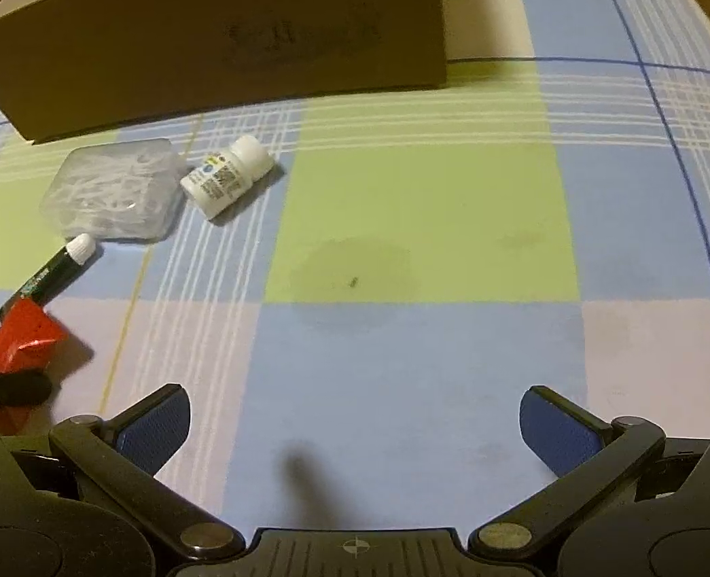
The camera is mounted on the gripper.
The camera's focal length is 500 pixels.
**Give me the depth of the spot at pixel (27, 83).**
Looks like 29.8 cm.

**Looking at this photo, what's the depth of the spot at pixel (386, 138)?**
I'd estimate 29.0 cm.

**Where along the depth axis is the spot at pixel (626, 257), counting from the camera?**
I'd estimate 22.8 cm.

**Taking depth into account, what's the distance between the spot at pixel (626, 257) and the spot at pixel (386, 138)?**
My estimate is 15.1 cm.

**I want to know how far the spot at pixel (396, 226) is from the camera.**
It's 26.2 cm away.

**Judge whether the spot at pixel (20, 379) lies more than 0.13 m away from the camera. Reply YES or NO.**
YES.

